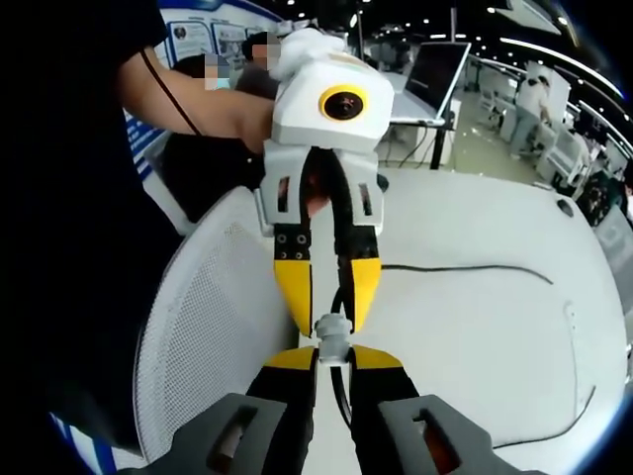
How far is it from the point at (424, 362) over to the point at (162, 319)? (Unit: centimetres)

About 33.2 centimetres

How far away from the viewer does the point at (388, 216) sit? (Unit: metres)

About 0.410 metres

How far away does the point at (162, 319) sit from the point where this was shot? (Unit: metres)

About 0.164 metres

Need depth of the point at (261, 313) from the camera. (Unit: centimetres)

About 27.9 centimetres

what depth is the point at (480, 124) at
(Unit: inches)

About 112.7 inches

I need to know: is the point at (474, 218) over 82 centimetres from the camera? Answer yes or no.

No

